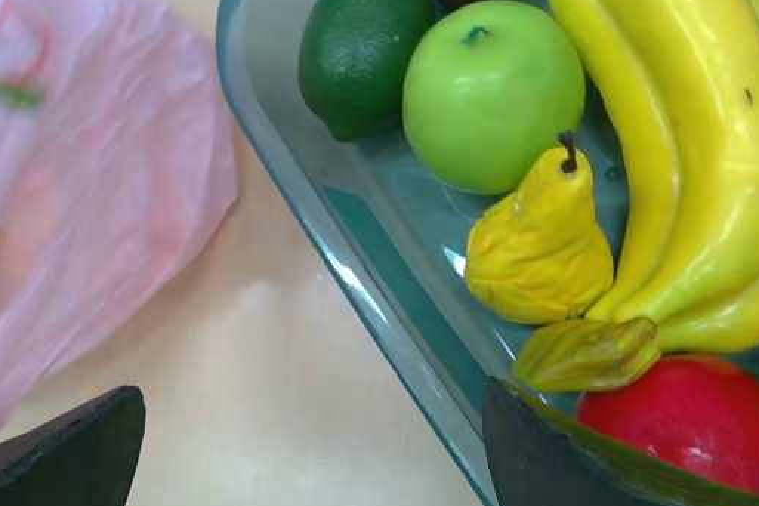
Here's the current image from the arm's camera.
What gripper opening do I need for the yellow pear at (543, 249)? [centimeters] 6.3
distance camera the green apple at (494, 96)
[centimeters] 23.5
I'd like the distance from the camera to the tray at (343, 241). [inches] 9.8
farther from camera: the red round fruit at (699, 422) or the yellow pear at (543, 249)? yellow pear
